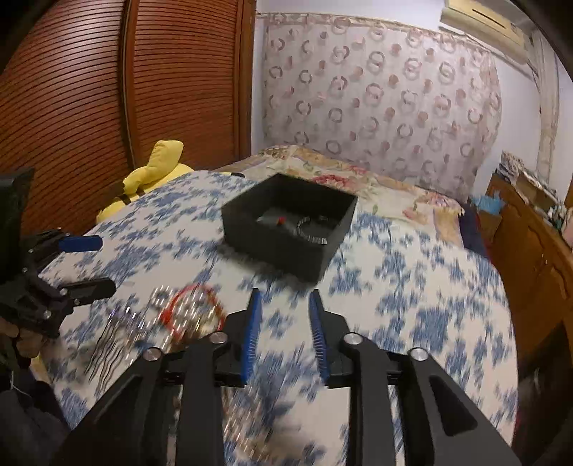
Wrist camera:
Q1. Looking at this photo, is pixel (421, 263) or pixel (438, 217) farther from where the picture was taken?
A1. pixel (438, 217)

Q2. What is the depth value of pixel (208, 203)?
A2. 365 mm

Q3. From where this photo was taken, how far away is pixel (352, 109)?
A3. 1677 mm

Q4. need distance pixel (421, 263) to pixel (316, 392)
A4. 225 mm

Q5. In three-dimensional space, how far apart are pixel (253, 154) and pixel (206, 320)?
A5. 2434 mm

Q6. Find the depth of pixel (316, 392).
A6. 146 mm

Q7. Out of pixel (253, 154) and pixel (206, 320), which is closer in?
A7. pixel (206, 320)

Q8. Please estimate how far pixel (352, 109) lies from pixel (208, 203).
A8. 1887 mm

